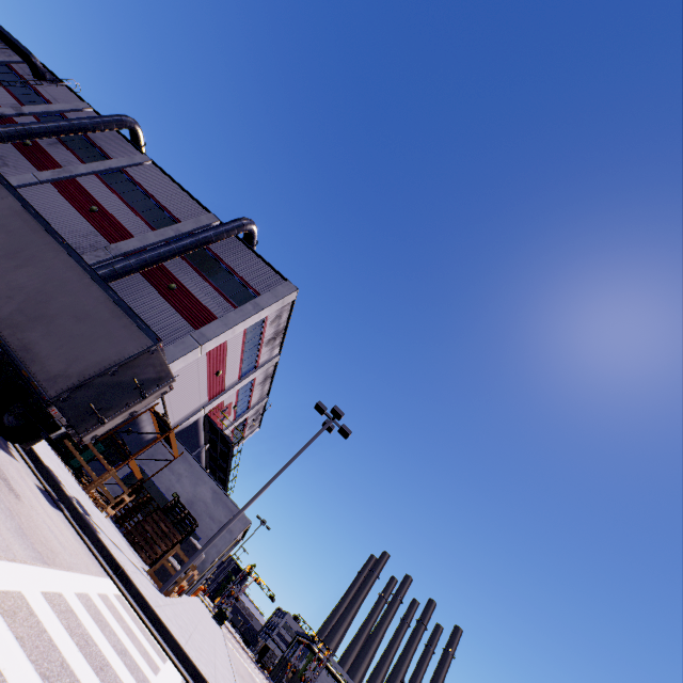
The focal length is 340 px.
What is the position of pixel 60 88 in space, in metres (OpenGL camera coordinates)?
(-23.60, 21.27, -28.66)

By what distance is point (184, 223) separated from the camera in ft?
76.6

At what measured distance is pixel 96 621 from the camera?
551cm

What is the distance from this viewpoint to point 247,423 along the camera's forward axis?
3672 centimetres

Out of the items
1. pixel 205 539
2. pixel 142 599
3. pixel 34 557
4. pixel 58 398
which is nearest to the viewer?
pixel 34 557

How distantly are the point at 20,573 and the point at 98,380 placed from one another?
16.3 ft

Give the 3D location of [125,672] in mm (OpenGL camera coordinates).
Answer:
(-3201, -4908, -5059)

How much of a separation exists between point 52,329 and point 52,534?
489 cm

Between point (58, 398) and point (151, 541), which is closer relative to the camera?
point (58, 398)

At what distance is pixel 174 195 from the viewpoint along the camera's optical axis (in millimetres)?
25031

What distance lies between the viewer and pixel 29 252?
32.8 feet

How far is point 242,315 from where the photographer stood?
20.3 metres

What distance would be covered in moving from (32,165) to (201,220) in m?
11.2

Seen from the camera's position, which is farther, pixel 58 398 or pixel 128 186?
pixel 128 186

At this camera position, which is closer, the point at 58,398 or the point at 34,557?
the point at 34,557

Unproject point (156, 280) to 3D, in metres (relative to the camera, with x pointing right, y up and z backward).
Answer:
(-10.99, 3.64, -20.27)

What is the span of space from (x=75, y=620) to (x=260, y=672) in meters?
69.3

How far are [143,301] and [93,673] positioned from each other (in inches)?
716

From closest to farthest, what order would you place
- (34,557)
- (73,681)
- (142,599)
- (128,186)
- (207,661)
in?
1. (73,681)
2. (34,557)
3. (142,599)
4. (207,661)
5. (128,186)

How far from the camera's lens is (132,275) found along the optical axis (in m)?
20.0

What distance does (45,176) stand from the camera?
72.7ft

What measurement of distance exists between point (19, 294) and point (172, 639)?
9.75m

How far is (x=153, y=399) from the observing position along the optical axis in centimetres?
1089
